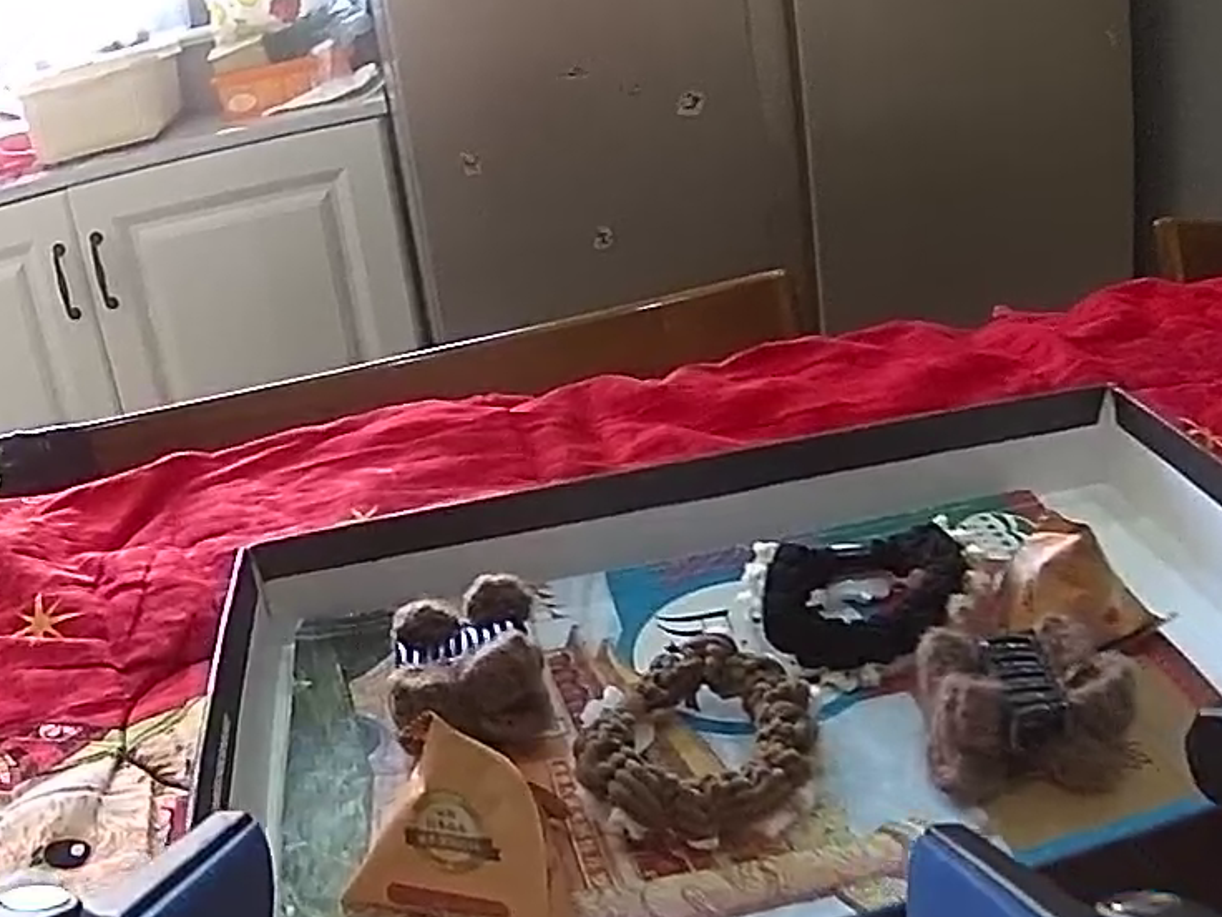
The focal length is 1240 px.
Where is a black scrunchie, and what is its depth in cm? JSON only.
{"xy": [925, 563], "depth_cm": 35.6}
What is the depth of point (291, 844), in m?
0.312
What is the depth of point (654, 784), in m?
0.292
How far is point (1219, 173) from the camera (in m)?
1.369
